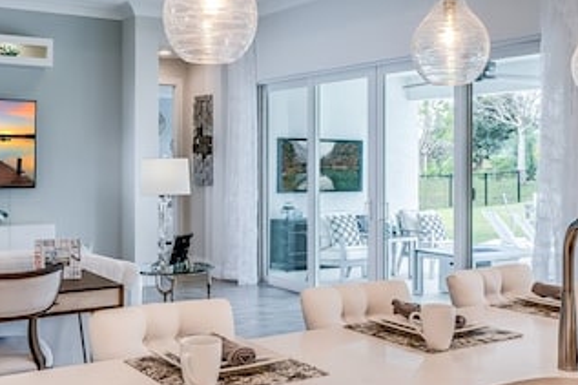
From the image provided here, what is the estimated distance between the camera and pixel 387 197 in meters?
6.11

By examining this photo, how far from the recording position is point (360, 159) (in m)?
6.50

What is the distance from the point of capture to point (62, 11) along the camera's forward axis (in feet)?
23.3

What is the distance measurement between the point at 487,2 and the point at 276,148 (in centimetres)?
314

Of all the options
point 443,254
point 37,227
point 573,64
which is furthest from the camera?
point 37,227

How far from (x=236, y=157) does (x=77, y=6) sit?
227cm

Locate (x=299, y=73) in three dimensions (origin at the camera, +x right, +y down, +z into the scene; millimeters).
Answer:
(104, -1167, 6950)

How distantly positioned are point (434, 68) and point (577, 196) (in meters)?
2.37

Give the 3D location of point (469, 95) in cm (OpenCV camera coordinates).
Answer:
(133, -72, 528)

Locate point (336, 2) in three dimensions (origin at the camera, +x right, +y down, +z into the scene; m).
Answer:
(0.43, -1.73, 6.42)

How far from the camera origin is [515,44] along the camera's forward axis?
4929mm

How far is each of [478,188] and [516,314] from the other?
2.82 metres

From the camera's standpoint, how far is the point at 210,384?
1.59 meters

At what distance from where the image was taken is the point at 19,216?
22.7 ft

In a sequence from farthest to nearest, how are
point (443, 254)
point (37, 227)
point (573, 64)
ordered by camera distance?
point (37, 227), point (443, 254), point (573, 64)

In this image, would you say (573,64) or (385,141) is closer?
(573,64)

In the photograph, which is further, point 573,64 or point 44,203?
point 44,203

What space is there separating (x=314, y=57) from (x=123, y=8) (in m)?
2.14

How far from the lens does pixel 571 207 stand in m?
4.38

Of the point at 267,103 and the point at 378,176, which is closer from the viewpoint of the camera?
the point at 378,176

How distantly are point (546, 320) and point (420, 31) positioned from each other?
1.05 m

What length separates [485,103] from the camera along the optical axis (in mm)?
5202

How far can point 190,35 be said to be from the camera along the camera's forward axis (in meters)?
1.83
